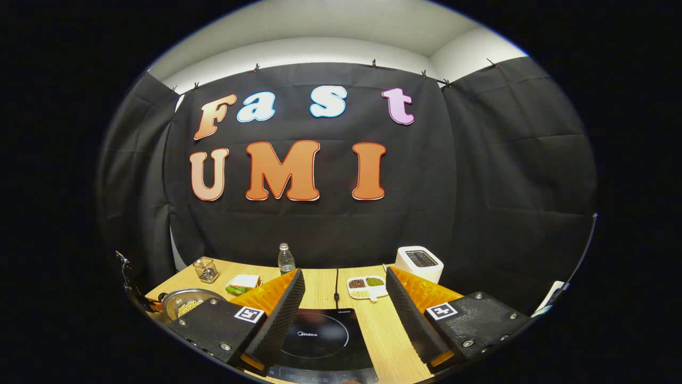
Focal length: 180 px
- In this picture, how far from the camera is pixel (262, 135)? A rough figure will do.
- Roughly 73cm.
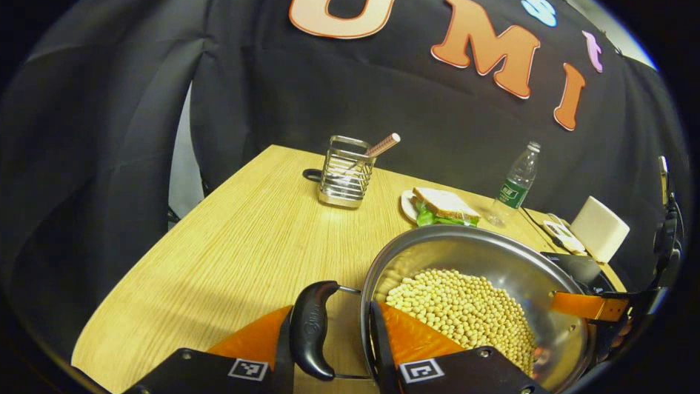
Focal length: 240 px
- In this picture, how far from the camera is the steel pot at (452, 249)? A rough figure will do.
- Roughly 22cm.
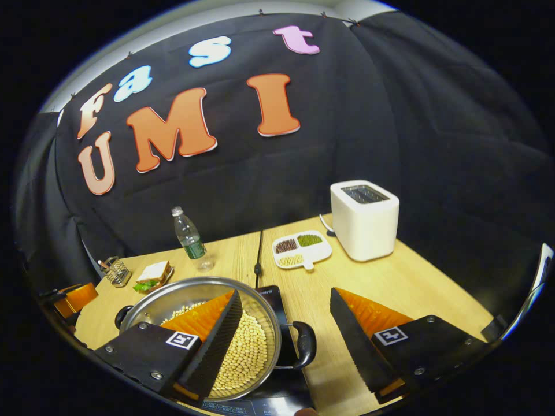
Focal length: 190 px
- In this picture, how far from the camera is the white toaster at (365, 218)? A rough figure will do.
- Roughly 35cm.
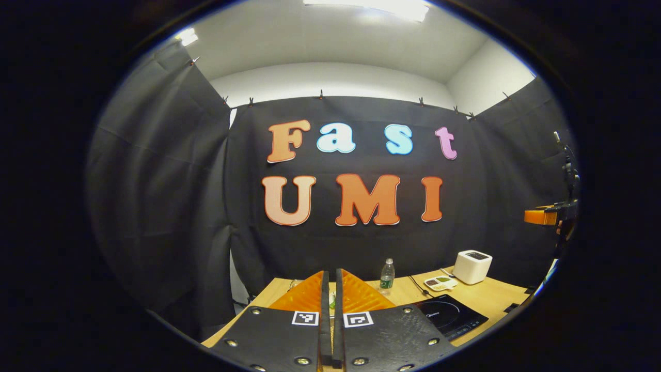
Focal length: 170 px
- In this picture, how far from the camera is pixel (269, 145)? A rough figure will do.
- Roughly 97cm.
